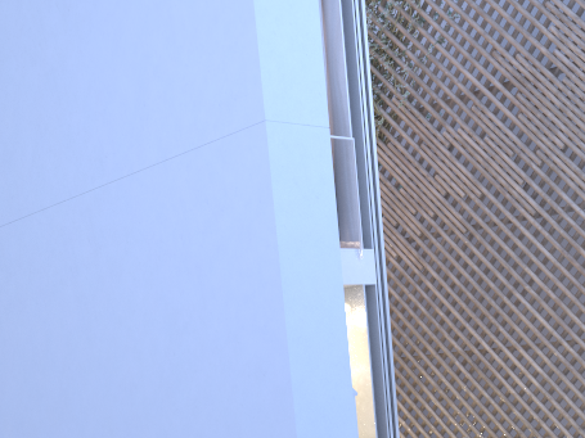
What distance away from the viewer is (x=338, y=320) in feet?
8.90

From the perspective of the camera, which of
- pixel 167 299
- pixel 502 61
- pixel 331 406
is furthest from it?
pixel 502 61

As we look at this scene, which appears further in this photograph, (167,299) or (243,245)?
(167,299)

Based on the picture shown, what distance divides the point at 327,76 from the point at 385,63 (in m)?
2.14

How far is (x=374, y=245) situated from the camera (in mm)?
5386

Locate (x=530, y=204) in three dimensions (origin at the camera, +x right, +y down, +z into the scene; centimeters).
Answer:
(145, -9, 678)

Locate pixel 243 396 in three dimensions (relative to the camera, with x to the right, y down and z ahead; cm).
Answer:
(-13, 44, 275)

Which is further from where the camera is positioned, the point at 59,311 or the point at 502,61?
the point at 502,61

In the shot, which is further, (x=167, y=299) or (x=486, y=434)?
(x=486, y=434)

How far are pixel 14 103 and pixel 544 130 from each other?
3826 millimetres

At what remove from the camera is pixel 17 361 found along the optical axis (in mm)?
3806

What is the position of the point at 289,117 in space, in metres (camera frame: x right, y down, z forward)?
(0.00, -0.22, 2.72)

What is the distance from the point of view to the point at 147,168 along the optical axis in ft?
10.1

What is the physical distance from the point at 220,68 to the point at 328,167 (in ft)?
1.10

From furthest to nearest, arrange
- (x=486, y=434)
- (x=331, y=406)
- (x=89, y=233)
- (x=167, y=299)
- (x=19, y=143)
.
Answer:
(x=486, y=434), (x=19, y=143), (x=89, y=233), (x=167, y=299), (x=331, y=406)

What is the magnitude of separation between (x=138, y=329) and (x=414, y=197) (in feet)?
14.6

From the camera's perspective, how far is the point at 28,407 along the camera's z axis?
12.3 feet

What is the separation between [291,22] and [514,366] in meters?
4.48

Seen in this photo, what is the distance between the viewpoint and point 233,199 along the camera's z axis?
109 inches

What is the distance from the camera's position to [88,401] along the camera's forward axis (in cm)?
341

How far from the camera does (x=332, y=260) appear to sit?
8.96 ft

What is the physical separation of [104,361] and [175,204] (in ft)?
2.02

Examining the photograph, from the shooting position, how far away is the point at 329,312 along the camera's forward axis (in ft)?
8.85
